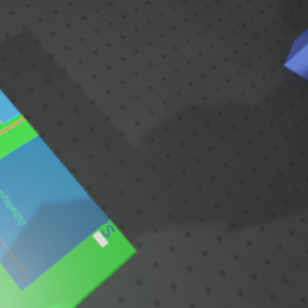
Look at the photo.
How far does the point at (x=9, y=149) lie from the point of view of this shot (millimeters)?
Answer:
166 mm
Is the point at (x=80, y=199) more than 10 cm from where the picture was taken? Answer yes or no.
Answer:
yes
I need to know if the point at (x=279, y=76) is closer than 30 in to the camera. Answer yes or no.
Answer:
yes
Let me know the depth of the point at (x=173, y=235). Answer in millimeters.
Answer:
232 mm
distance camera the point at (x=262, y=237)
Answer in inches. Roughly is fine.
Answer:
10 in
